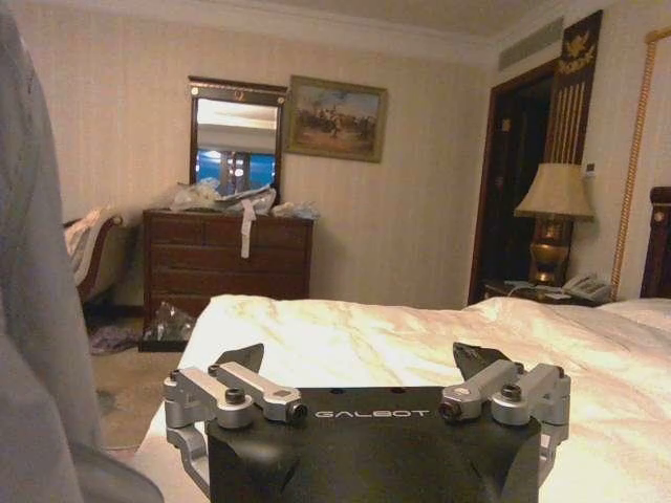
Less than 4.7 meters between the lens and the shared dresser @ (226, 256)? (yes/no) Yes
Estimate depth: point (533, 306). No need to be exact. 154 centimeters
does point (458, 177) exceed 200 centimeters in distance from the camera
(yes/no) Yes
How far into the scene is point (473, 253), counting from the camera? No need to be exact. 380 centimeters
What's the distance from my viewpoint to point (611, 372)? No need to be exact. 106 centimeters
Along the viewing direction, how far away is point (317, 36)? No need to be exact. 336 centimeters
